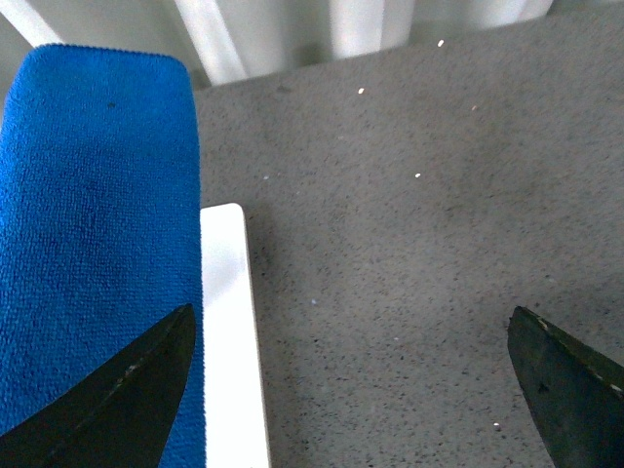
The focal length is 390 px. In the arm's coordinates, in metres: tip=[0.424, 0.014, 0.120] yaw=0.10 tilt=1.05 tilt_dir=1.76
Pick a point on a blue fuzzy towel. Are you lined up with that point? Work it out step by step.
Blue fuzzy towel: at (100, 258)
Going straight down, the gripper lands at: (363, 411)
Gap right in the image ~ -0.113 m
Gap up in the image ~ 0.048 m
Image right, in the arm's axes = (cos(yaw), sin(yaw)) = (cos(0.10), sin(0.10)) = (0.995, 0.100)
Image up, in the arm's axes = (-sin(yaw), cos(yaw)) = (-0.100, 0.995)
Move = gap right * image right + gap up * image up = -0.113 * (0.995, 0.100) + 0.048 * (-0.100, 0.995) = (-0.117, 0.036) m
Target = tip + move = (0.424, 0.014) + (-0.117, 0.036) = (0.307, 0.050) m
Length of the move = sqrt((-0.117)**2 + 0.036**2) = 0.122 m
Lined up (within 0.02 m)? 0.122 >= 0.02, so no
